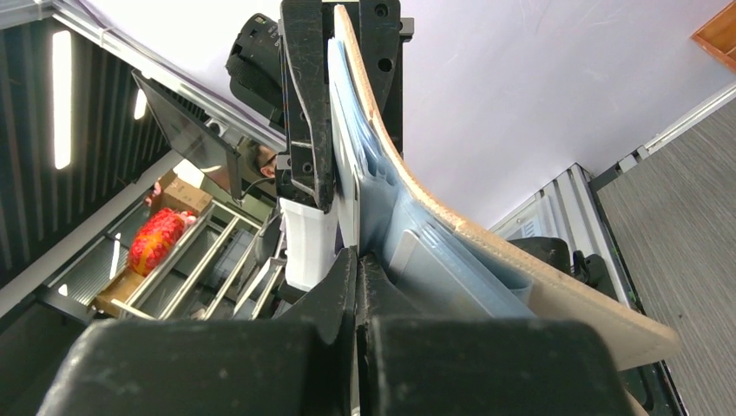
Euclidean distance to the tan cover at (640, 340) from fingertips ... 9 cm.
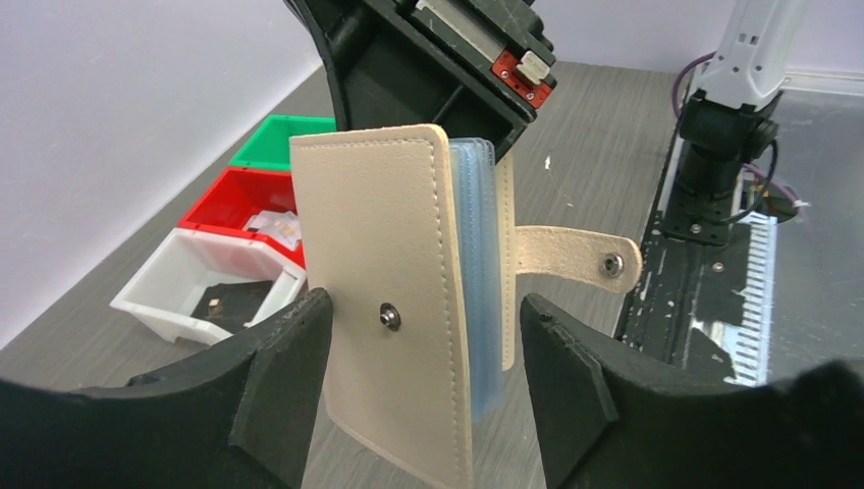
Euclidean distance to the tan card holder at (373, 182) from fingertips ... 5 cm.
